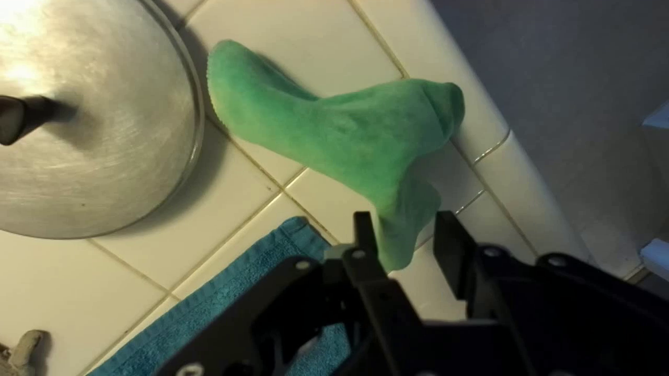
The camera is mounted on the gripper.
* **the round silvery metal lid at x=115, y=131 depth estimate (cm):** 20.8
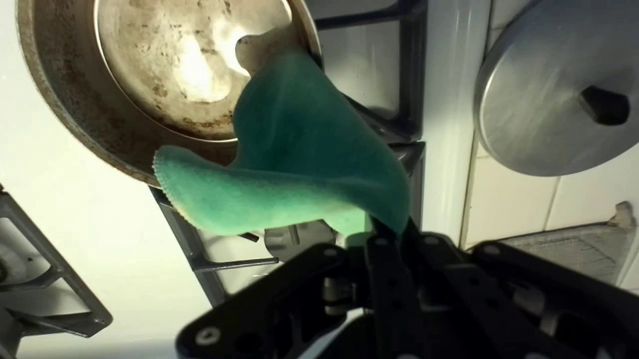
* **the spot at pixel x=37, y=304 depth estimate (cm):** 46.1
